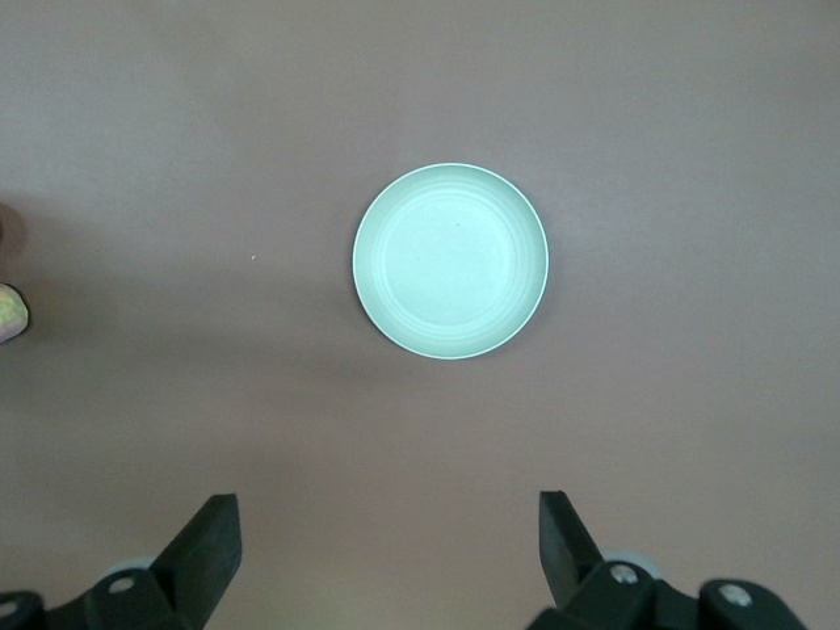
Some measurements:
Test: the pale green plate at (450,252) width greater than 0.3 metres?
no
